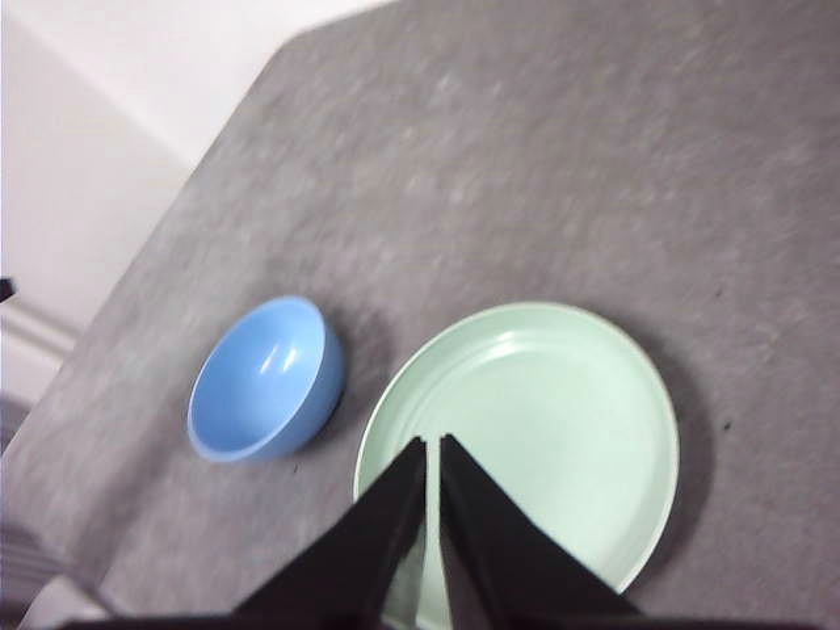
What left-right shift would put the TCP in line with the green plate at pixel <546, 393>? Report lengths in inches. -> right 2.8 in
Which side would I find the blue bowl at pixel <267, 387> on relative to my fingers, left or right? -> left
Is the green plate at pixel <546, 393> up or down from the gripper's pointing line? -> down
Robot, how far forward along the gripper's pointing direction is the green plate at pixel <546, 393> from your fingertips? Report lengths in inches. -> 8.8 in
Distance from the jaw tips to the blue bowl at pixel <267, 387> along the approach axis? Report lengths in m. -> 0.348 m
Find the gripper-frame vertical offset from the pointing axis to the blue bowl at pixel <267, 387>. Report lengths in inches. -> down 6.8 in
